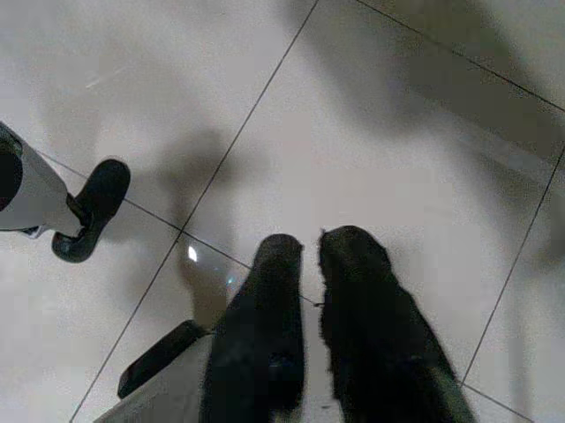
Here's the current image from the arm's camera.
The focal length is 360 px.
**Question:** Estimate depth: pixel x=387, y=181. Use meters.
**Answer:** 0.660 m.

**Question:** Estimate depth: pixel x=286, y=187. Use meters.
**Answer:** 0.644 m.

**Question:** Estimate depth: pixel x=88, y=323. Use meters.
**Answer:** 0.611 m.

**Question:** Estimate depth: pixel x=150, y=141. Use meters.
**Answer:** 0.645 m.

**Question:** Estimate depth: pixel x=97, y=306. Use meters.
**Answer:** 0.615 m.

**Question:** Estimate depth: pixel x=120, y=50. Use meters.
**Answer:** 0.657 m.

